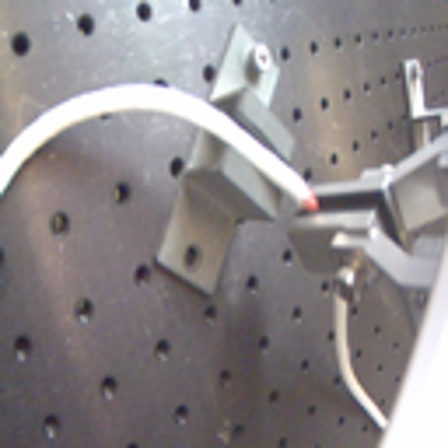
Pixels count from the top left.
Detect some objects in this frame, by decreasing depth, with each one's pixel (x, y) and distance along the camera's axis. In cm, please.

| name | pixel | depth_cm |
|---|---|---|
| gray metal bracket | [411, 68] | 26.5 |
| gray metal bracket | [222, 187] | 13.5 |

